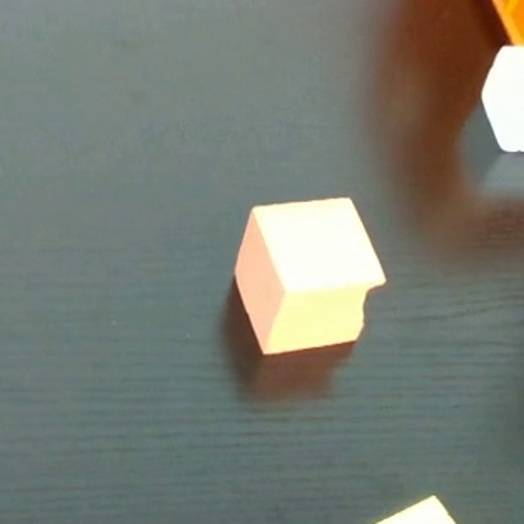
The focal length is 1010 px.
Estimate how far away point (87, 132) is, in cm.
39.2
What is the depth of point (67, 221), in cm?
36.7
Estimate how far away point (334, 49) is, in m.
0.453
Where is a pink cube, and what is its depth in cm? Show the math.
Pixel: (307, 266)
Edge pixels: (298, 202), (320, 345)
Apparent span = √((320 - 298)² + (345 - 202)²) = 145 px
Real span ≈ 5.0 cm
Distance = focal length × real span / apparent span = 1010 × 5.0 / 145 = 34.8 cm
